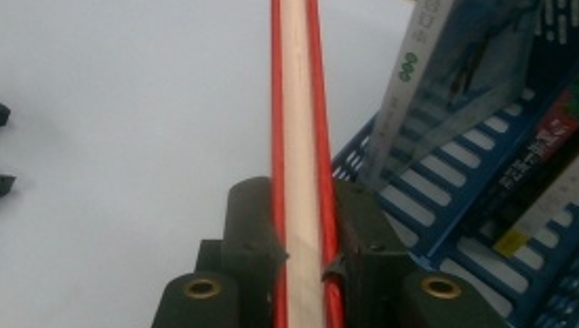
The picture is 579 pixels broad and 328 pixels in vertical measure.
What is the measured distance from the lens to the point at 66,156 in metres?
0.411

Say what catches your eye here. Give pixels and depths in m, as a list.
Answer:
- blue rack [567,247]: 0.368 m

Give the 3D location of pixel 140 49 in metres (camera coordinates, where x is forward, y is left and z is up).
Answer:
(0.473, 0.157, 0.120)

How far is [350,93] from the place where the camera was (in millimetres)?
447

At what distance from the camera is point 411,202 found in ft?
1.266

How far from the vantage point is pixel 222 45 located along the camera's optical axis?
0.475 m

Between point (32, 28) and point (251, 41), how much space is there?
246 mm

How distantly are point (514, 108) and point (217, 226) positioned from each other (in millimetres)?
287

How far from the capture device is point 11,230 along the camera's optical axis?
377mm

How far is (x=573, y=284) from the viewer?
30.5cm

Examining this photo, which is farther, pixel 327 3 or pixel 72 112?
pixel 327 3

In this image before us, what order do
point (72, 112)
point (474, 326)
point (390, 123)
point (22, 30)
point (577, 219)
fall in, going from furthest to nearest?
point (22, 30) → point (72, 112) → point (577, 219) → point (390, 123) → point (474, 326)

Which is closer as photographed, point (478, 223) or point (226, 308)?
point (226, 308)

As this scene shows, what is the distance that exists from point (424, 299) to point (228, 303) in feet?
0.095

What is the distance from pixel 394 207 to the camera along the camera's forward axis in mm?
384

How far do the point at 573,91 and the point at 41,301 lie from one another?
382 mm

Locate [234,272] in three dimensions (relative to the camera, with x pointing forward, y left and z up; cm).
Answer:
(7.6, 0.9, -1.8)

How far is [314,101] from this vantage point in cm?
12.8
